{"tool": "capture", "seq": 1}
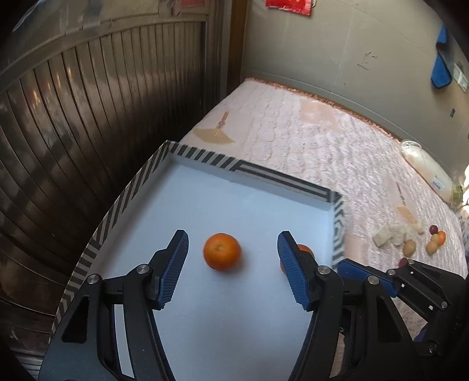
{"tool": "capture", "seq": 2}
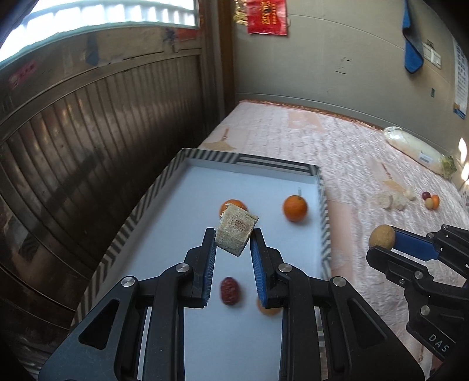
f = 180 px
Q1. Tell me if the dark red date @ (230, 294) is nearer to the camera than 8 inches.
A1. yes

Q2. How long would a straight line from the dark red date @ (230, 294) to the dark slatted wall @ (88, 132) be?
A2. 12.0 inches

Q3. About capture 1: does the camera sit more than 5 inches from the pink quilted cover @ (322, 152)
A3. yes

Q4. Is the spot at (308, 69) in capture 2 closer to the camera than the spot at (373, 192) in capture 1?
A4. no

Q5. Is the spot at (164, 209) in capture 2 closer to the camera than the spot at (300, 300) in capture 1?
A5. no

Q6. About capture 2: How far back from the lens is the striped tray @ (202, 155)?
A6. 11.4 inches

